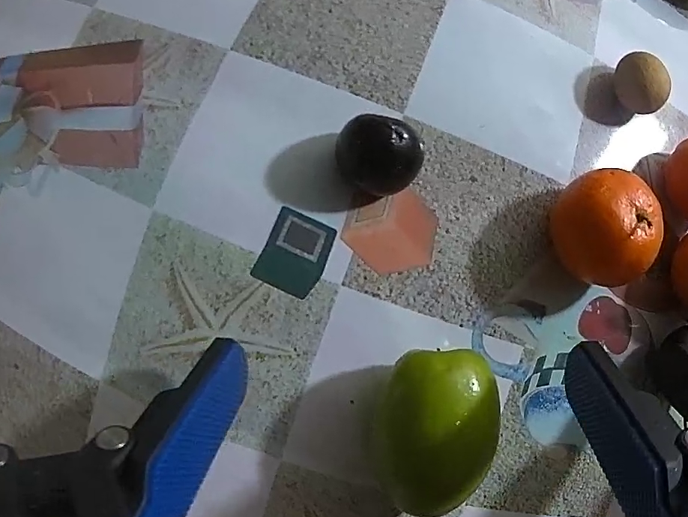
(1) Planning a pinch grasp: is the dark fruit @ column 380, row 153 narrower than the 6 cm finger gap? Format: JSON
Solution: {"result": true}
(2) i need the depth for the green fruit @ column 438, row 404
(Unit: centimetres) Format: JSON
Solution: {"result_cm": 11.3}
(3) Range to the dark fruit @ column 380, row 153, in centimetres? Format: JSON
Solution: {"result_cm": 13.4}
